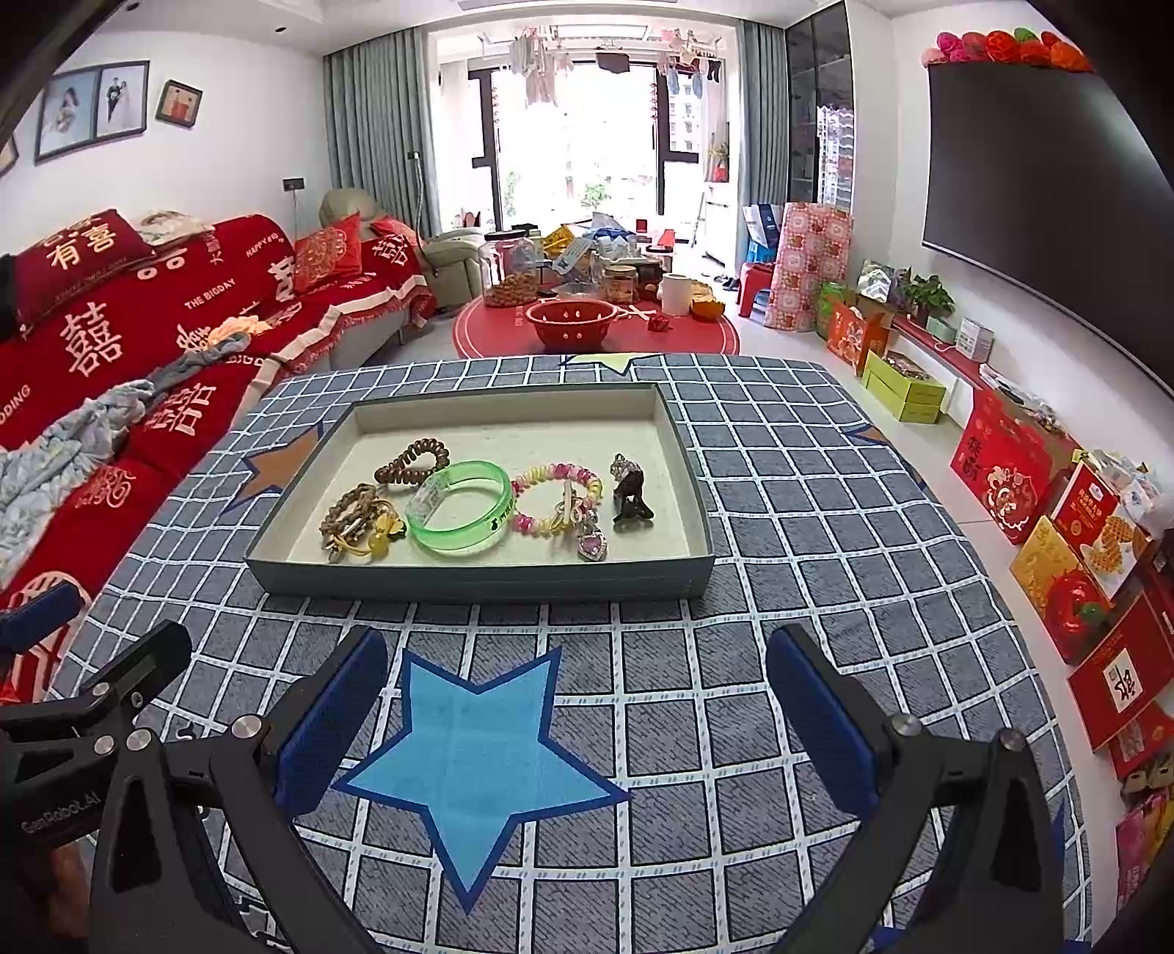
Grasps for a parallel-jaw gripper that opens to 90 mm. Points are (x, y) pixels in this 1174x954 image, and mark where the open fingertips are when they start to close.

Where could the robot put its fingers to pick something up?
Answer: [[597, 493], [655, 492]]

